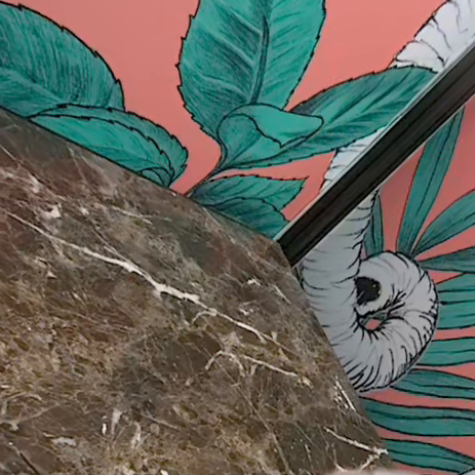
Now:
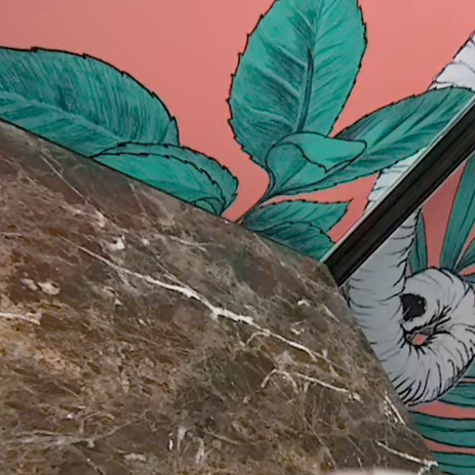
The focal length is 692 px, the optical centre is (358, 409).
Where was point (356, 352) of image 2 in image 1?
[307, 335]
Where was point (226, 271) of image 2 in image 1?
[171, 246]
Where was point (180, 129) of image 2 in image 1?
[125, 93]
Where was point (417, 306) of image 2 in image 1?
[371, 290]
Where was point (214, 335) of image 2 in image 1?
[156, 314]
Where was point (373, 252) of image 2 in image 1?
[328, 233]
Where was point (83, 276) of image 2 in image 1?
[12, 245]
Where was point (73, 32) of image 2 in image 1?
out of view
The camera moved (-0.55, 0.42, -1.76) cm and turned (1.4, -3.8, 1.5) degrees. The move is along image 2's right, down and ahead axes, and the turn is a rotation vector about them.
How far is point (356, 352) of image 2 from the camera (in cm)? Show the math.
In image 1: (307, 335)
Lens distortion: small, but non-square pixels can throw off triangulation
Estimated depth ≈ 81.4 cm
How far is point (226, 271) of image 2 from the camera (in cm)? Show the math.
In image 1: (171, 246)
Lens distortion: small, but non-square pixels can throw off triangulation
Estimated depth ≈ 68.8 cm
